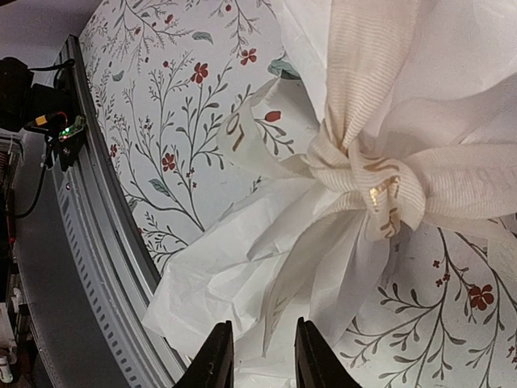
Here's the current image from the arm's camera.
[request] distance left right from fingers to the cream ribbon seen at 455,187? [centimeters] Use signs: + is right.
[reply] 5.5
